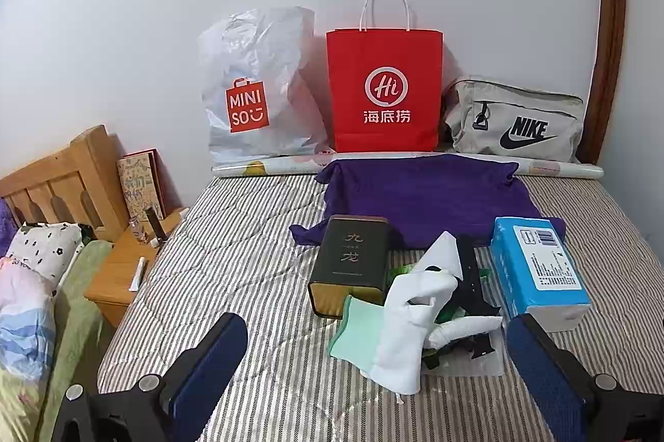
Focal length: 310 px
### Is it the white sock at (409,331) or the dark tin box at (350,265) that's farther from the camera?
dark tin box

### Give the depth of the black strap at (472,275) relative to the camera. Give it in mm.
322

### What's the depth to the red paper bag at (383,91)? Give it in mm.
584

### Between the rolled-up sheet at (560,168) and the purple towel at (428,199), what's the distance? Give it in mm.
341

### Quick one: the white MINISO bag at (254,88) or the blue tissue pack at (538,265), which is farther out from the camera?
white MINISO bag

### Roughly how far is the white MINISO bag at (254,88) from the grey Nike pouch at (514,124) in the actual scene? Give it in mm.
533

